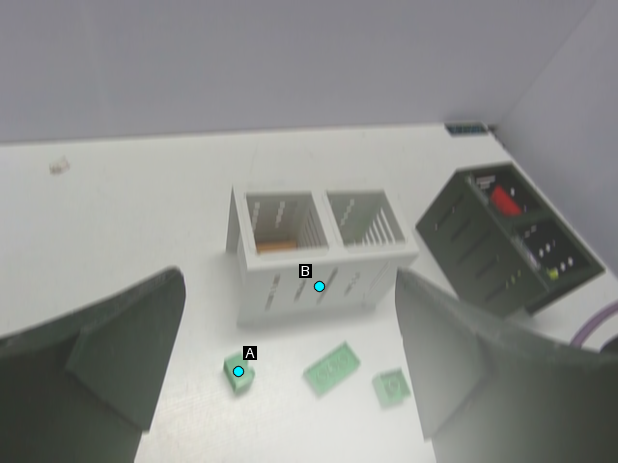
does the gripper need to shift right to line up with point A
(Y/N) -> N
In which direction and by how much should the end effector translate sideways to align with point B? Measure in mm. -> right: 23 millimeters
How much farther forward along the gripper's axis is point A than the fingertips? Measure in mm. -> around 56 millimeters
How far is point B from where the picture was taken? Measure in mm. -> around 414 millimeters
